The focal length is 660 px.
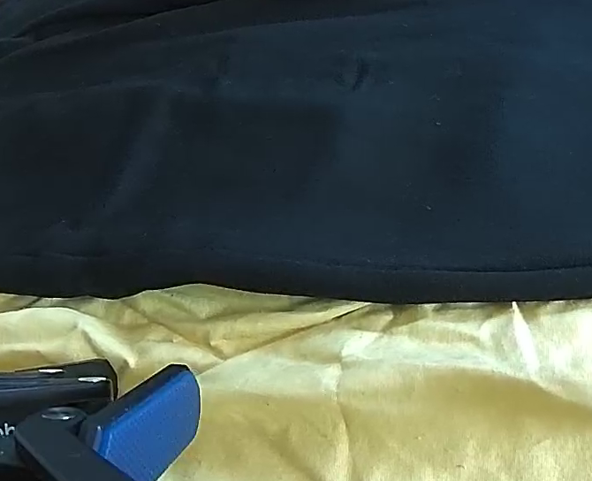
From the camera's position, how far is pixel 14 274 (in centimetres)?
27.9

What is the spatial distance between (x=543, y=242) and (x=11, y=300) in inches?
8.94

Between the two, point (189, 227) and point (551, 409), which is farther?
point (189, 227)

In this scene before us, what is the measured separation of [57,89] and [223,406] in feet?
0.711

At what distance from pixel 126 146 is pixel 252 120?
0.204 ft

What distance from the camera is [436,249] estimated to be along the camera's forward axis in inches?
8.41

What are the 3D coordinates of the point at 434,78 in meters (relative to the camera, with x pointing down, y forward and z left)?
(-0.065, 0.256, -0.055)

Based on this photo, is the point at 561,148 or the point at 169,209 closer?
the point at 561,148

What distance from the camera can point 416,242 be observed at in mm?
218

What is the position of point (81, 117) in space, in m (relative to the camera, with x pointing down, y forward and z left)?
(-0.060, 0.315, 0.109)

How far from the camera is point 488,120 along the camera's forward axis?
0.235 m

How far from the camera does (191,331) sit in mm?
238

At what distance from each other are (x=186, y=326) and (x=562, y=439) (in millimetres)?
136

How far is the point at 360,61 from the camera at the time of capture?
27.5 cm

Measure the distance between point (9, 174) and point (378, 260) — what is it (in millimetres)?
204

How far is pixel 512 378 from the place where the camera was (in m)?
0.185

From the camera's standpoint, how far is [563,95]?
23.1 centimetres

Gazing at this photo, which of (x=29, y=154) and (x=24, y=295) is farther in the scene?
(x=29, y=154)

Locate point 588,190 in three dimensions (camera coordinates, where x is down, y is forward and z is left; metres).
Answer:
(-0.017, 0.206, -0.098)

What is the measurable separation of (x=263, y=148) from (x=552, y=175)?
11.3 cm

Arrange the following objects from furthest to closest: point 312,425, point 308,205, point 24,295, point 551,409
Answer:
point 24,295
point 308,205
point 312,425
point 551,409

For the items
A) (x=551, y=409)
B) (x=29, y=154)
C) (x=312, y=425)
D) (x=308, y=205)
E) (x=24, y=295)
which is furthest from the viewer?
(x=29, y=154)

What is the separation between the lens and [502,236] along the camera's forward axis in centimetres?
20.8
